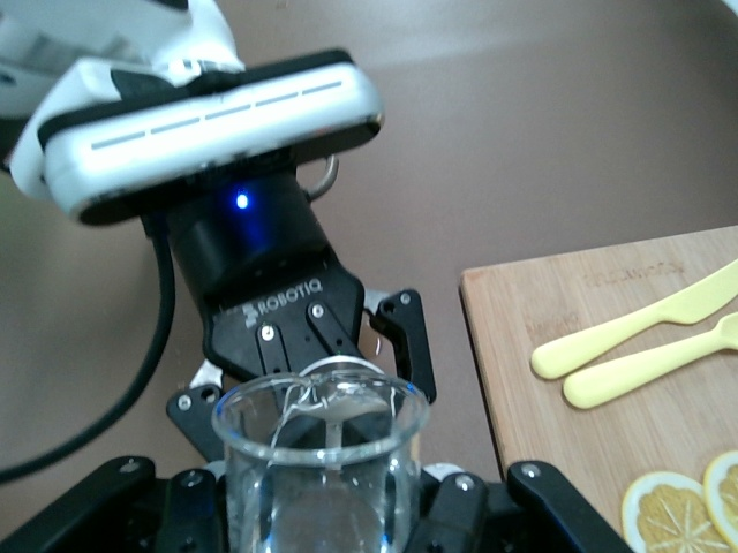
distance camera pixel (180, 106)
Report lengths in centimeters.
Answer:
14.7 centimeters
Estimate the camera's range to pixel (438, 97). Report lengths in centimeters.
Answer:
46.7 centimeters
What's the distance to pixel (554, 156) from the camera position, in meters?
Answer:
0.405 meters
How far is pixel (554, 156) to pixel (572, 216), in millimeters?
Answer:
70 millimeters
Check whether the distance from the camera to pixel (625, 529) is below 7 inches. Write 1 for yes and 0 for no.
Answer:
0
